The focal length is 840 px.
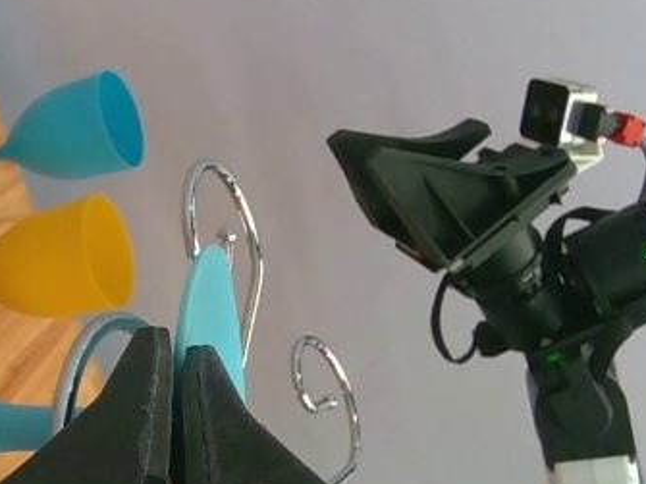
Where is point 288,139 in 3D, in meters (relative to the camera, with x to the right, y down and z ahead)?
(-0.038, -0.102, 0.840)

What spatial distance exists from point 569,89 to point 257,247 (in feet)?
1.328

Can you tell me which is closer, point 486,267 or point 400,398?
point 486,267

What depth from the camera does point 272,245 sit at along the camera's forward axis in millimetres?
881

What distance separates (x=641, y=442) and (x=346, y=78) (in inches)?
19.06

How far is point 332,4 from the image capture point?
2.594 ft

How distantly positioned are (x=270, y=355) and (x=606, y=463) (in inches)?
16.63

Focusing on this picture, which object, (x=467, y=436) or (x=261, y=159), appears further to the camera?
(x=467, y=436)

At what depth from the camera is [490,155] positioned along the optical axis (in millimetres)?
564

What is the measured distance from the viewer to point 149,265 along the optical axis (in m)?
0.901

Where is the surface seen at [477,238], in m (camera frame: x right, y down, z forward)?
(0.089, -0.002, 0.519)

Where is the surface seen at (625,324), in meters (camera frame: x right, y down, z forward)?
(0.192, 0.054, 0.581)

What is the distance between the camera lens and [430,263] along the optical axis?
53.6 cm

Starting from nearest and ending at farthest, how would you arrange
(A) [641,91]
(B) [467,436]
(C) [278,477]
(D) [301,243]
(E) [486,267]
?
(C) [278,477] → (E) [486,267] → (A) [641,91] → (D) [301,243] → (B) [467,436]

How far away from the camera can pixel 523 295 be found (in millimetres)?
572

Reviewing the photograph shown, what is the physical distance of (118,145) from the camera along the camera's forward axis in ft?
2.213

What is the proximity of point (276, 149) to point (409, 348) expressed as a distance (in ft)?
0.836

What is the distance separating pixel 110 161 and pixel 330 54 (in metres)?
0.268

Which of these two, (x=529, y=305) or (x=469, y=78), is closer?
(x=529, y=305)

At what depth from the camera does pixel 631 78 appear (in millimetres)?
795

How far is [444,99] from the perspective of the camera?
0.815 metres

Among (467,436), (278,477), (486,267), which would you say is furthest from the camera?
(467,436)

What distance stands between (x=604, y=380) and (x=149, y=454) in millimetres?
539
